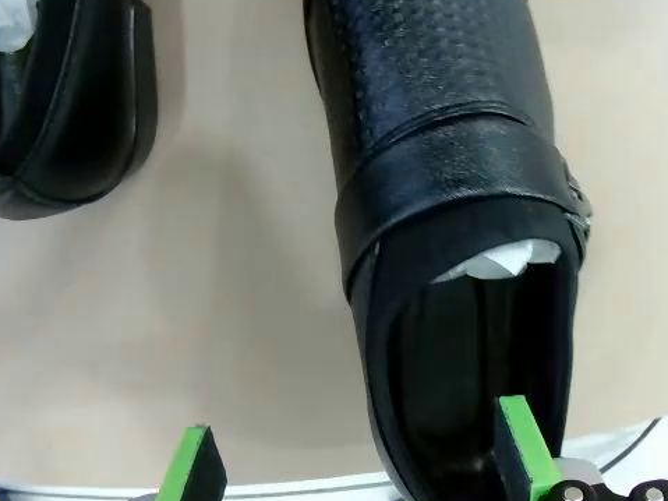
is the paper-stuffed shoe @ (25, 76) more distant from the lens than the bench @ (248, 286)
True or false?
false
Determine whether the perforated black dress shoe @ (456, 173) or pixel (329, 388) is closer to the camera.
the perforated black dress shoe @ (456, 173)
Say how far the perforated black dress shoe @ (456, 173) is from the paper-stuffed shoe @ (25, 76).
about 0.116 m
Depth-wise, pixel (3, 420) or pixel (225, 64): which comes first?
pixel (225, 64)
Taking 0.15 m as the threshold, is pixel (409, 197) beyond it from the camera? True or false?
false
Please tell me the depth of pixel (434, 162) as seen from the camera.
about 0.123 m
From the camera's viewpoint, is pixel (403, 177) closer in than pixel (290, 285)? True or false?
true
